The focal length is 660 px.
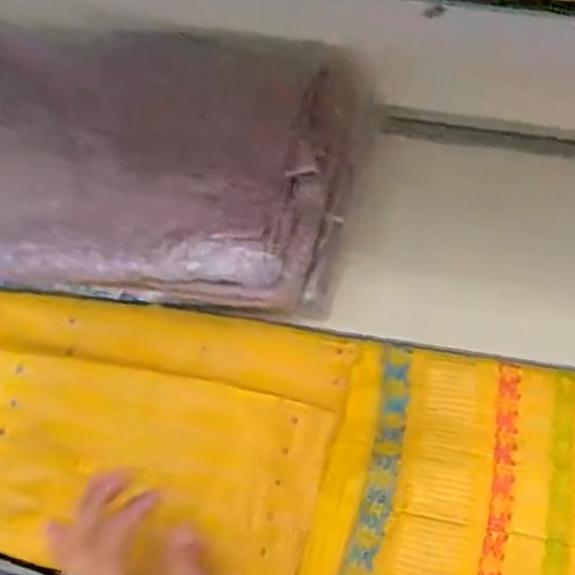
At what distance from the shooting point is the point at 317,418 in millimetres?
434

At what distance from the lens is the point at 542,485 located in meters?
0.367

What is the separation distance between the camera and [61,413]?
0.465m

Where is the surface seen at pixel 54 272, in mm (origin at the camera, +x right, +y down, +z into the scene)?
(-153, -3, 517)

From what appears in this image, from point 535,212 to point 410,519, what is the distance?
0.413 meters

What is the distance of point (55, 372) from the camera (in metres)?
0.482

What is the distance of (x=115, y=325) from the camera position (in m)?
0.499

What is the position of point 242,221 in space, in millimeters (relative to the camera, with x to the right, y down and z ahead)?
(-25, -40, 495)

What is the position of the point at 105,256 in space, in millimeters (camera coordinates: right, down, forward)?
(-117, -15, 505)

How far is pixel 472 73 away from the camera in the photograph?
0.636 m

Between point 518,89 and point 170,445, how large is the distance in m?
0.454

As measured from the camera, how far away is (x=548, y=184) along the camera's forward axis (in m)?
0.661

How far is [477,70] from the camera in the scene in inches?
25.04

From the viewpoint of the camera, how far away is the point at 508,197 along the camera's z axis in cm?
67.7
